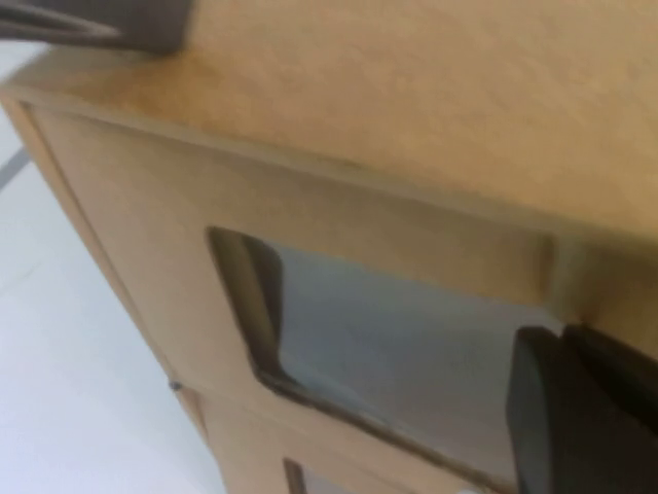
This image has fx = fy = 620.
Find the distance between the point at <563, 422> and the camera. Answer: The depth is 7.0 cm.
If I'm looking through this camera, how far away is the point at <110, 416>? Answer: The camera is 45.5 cm from the point at <110, 416>.
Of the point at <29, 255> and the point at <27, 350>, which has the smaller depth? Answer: The point at <27, 350> is the nearer one.
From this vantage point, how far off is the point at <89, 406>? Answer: I'd say 46.4 cm.
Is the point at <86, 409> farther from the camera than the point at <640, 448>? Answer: Yes.
